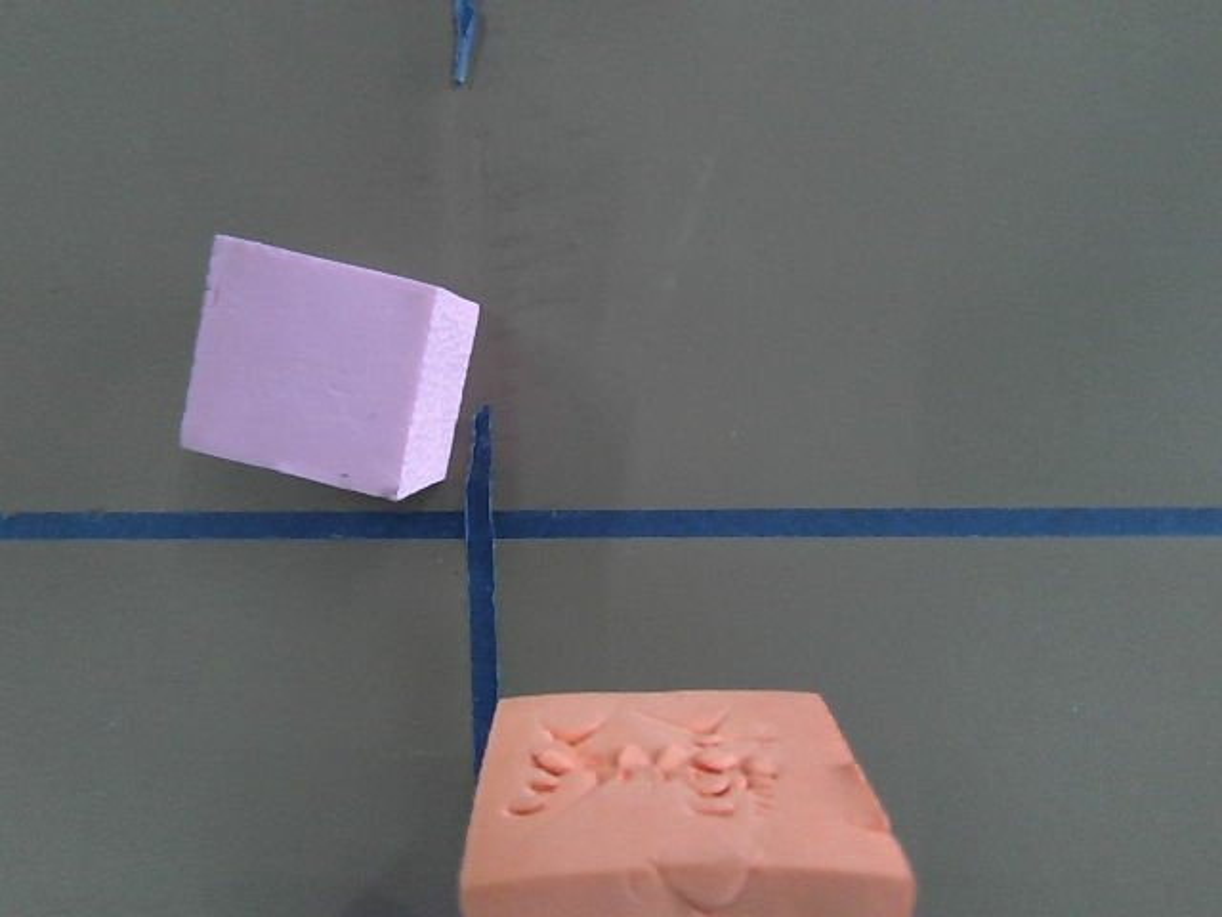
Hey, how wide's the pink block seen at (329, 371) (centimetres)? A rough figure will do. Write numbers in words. eight centimetres
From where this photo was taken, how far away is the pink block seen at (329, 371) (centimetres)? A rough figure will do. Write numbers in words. twenty-four centimetres
